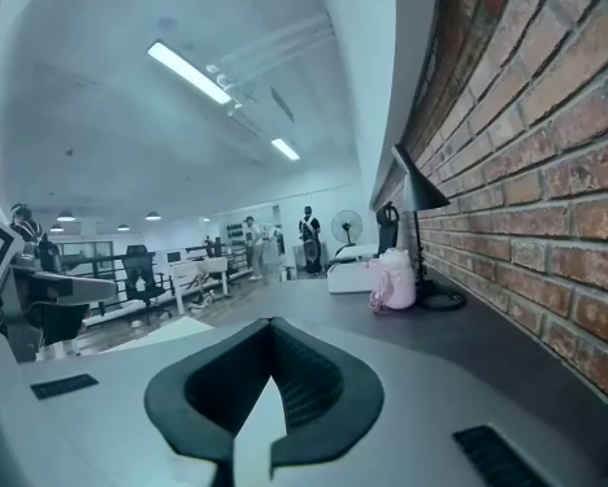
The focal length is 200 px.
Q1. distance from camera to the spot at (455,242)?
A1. 2.1 ft

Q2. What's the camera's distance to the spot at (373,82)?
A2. 2.3 ft

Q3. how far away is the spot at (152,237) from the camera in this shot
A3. 13.7 ft

